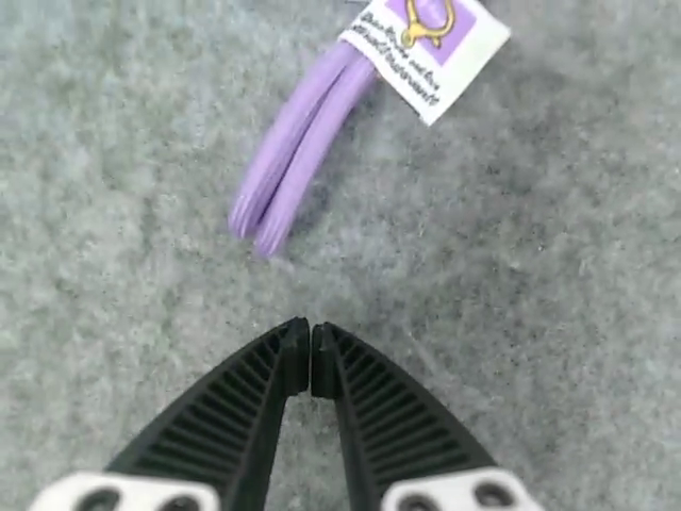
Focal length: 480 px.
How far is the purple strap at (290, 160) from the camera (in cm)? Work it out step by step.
True size ~ 6.6 cm
Endpoints: (248, 236), (353, 48)
Size in the image = sqrt((353 - 248)**2 + (236 - 48)**2) = 215 px
Distance = focal length * true size / size in the image = 480 * 6.6 / 215 = 14.7 cm
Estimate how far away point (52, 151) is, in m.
0.140
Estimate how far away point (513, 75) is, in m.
0.153
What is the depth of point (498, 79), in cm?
15.3
